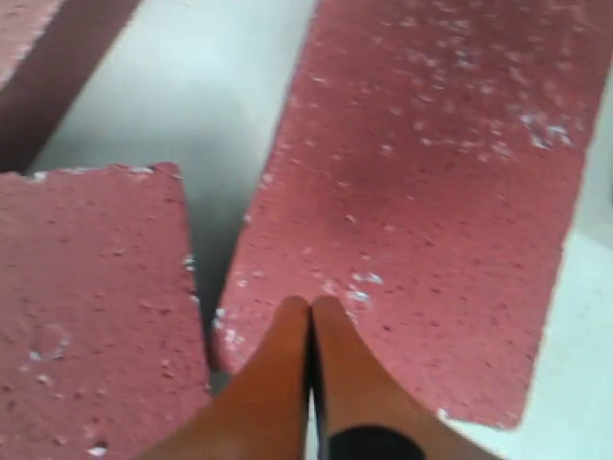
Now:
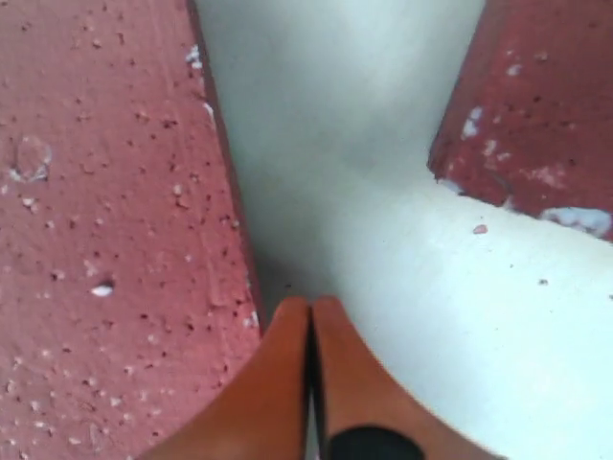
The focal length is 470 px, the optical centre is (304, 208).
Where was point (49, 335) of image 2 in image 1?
out of view
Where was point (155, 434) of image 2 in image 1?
out of view
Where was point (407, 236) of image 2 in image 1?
hidden
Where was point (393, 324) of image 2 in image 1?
out of view
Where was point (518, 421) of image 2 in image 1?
out of view
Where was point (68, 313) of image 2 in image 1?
out of view
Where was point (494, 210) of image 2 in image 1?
hidden
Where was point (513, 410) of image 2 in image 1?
out of view
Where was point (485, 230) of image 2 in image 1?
hidden
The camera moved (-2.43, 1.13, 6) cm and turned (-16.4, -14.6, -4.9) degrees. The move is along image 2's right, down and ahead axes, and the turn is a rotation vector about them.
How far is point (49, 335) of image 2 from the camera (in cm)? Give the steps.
Match in image 1: out of view, so can't triangulate
Depth by eye ≈ 14.1 cm
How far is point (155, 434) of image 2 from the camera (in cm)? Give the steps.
Match in image 1: out of view, so can't triangulate
Depth by eye ≈ 14.4 cm
